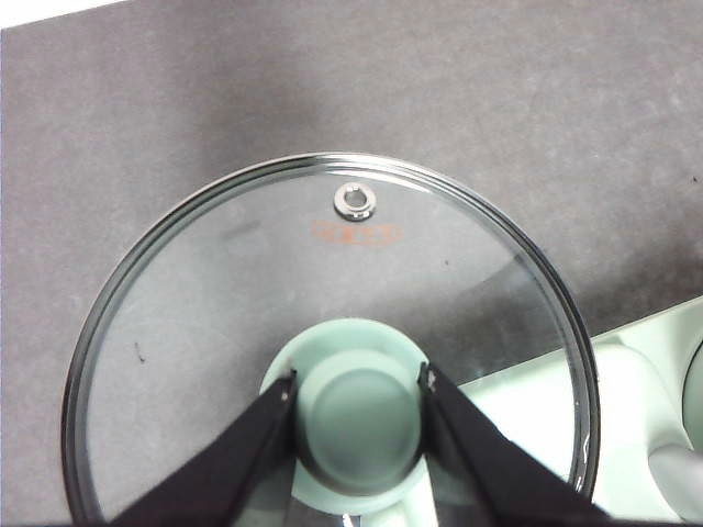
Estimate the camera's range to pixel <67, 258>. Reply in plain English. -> The z-distance from the camera to pixel <67, 258> is 35.9 centimetres.
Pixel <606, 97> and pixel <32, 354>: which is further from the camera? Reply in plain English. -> Measured from the camera, the farther of pixel <606, 97> and pixel <32, 354> is pixel <606, 97>.
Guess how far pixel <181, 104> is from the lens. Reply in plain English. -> In this image, the depth of pixel <181, 104> is roughly 39.4 centimetres.
